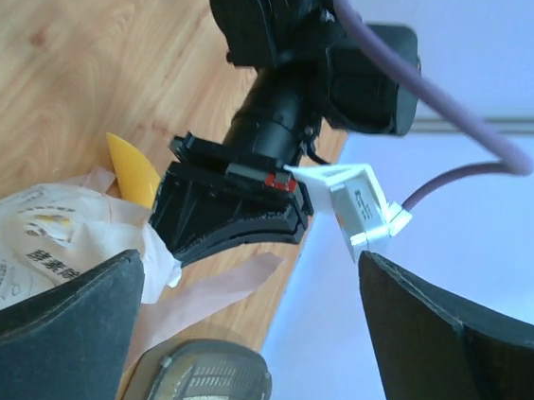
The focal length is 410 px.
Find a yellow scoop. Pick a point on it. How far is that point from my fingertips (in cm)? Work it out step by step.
Where the fingertips would meet: pixel (237, 262), depth ≈ 14.9 cm
Yellow scoop: pixel (135, 173), depth ≈ 43.6 cm
Ahead = object depth − fingertip depth = 43.6 − 14.9 = 28.7 cm
Right of the fingertips ≈ -12.0 cm
Down from the fingertips ≈ -6.1 cm
Straight-line distance = √(ahead² + right² + down²) = √(28.7² + (-12.0)² + (-6.1)²) = 31.7 cm
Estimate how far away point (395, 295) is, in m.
0.114
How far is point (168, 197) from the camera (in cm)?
29.4
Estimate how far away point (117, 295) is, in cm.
12.2
